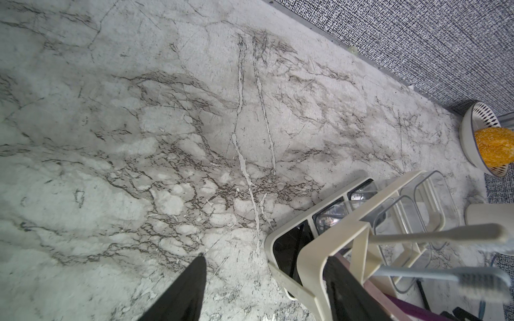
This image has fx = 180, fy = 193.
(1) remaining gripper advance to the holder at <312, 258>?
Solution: 39 mm.
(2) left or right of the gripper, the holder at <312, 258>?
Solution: Right.
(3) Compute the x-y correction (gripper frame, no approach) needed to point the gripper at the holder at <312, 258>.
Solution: Right: 41 mm, down: 47 mm.
